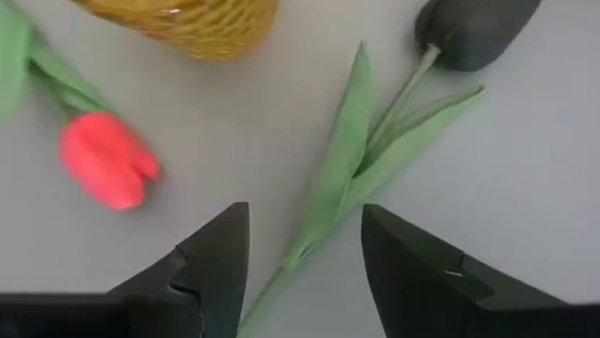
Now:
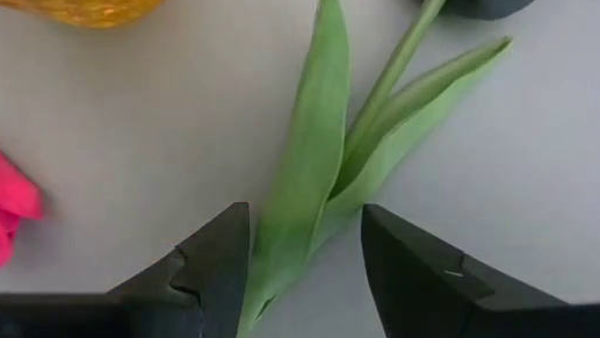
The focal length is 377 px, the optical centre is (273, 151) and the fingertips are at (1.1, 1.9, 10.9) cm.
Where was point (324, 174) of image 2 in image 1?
[351, 163]
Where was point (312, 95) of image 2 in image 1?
[347, 113]
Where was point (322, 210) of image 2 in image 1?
[347, 187]
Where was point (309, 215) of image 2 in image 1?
[338, 188]
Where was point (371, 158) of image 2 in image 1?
[381, 158]
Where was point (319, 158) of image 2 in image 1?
[348, 153]
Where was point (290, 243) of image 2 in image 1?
[324, 208]
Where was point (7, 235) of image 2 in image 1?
[142, 187]
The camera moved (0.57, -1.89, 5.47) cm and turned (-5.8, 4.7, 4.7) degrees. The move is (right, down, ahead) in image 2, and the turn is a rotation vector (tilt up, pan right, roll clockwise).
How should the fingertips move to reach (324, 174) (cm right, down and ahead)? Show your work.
Same point in image 1: (351, 163)
Lens distortion: small
Without the rotation = (351, 163) rotated by (5.8, -4.7, -4.7) degrees = (319, 120)
Disparity in y = 120 − 174 = -54 px
Pixels from centre = 120 − 151 = -31 px
Depth = (focal length × move down − pixels from centre × move ahead) ÷ disparity = (377 × (-1.89) − (-31) × 5.47) ÷ (-54) = (-712.53 − (-169.57)) ÷ (-54) = -542.96 ÷ (-54) = 10.1 cm
Right of the camera = (x − centre x) × depth ÷ focal length = (324 − 273) × 10.1 ÷ 377 = 1.4 cm
Down from the camera = (y − centre y) × depth ÷ focal length = (174 − 151) × 10.1 ÷ 377 = 0.6 cm
Offset = (right, down, depth) − fingertips = (1.4, 0.6, 10.1) − (1.1, 1.9, 10.9) = (0.3, -1.3, -0.8) cm
Would the fingertips close on that exact spot? maybe
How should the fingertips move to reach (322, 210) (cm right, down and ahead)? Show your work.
Same point in image 1: (347, 187)
Lens distortion: small
Without the rotation = (347, 187) rotated by (5.8, -4.7, -4.7) degrees = (316, 144)
Disparity in y = 144 − 210 = -66 px
Pixels from centre = 144 − 151 = -7 px
Depth = (focal length × move down − pixels from centre × move ahead) ÷ disparity = (377 × (-1.89) − (-7) × 5.47) ÷ (-66) = (-712.53 − (-38.29)) ÷ (-66) = -674.24 ÷ (-66) = 10.2 cm
Right of the camera = (x − centre x) × depth ÷ focal length = (322 − 273) × 10.2 ÷ 377 = 1.3 cm
Down from the camera = (y − centre y) × depth ÷ focal length = (210 − 151) × 10.2 ÷ 377 = 1.6 cm
Offset = (right, down, depth) − fingertips = (1.3, 1.6, 10.2) − (1.1, 1.9, 10.9) = (0.2, -0.3, -0.7) cm
Would the fingertips close on that exact spot? yes
